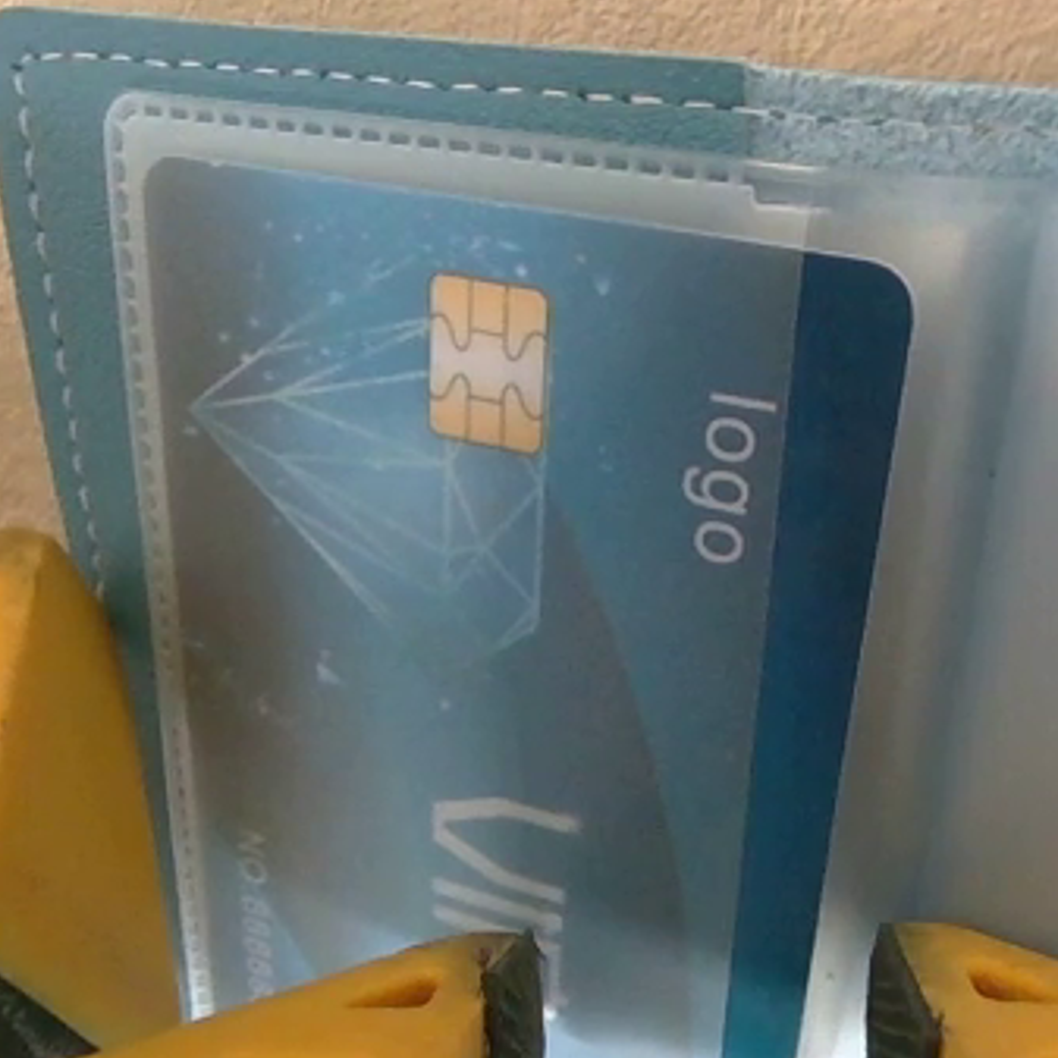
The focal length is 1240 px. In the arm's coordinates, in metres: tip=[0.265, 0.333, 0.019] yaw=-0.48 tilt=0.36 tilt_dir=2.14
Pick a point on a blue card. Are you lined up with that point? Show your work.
Blue card: pixel (550, 736)
Where the gripper would land: (708, 984)
Gap right in the image ~ -0.012 m
Gap up in the image ~ 0.020 m
Image right, in the arm's axes = (cos(yaw), sin(yaw)) = (cos(-0.48), sin(-0.48)) = (0.887, -0.462)
Image up, in the arm's axes = (-sin(yaw), cos(yaw)) = (0.462, 0.887)
Move = gap right * image right + gap up * image up = -0.012 * (0.887, -0.462) + 0.020 * (0.462, 0.887) = (-0.001, 0.023) m
Goal = tip + move = (0.265, 0.333) + (-0.001, 0.023) = (0.264, 0.356) m
Length of the move = sqrt((-0.001)**2 + 0.023**2) = 0.023 m
Lined up (within 0.02 m)? 0.023 >= 0.02, so no
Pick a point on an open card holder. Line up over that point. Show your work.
Open card holder: pixel (48, 265)
Where the gripper would land: (708, 984)
Gap right in the image ~ -0.051 m
Gap up in the image ~ 0.053 m
Image right, in the arm's axes = (cos(yaw), sin(yaw)) = (cos(-0.48), sin(-0.48)) = (0.887, -0.462)
Image up, in the arm's axes = (-sin(yaw), cos(yaw)) = (0.462, 0.887)
Move = gap right * image right + gap up * image up = -0.051 * (0.887, -0.462) + 0.053 * (0.462, 0.887) = (-0.021, 0.071) m
Goal = tip + move = (0.265, 0.333) + (-0.021, 0.071) = (0.244, 0.404) m
Length of the move = sqrt((-0.021)**2 + 0.071**2) = 0.074 m
Lined up already (within 0.02 m)? 0.074 >= 0.02, so no
